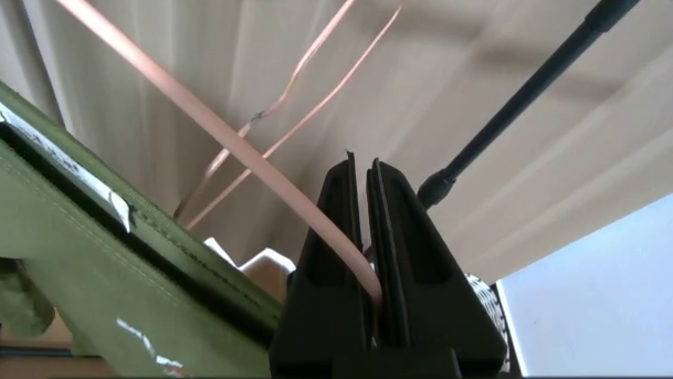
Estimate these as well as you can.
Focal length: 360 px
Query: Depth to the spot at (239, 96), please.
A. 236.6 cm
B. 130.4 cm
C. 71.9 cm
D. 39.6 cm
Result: C. 71.9 cm
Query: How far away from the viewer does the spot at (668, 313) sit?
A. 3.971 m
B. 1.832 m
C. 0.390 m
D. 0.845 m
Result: D. 0.845 m
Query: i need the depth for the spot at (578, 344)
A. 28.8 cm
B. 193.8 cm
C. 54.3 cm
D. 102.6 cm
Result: D. 102.6 cm
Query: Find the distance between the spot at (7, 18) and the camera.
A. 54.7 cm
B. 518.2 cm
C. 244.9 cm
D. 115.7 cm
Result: A. 54.7 cm
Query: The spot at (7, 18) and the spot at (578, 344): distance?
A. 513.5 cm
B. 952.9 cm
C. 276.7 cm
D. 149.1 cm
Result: D. 149.1 cm
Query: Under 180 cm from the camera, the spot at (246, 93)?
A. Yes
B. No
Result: A. Yes
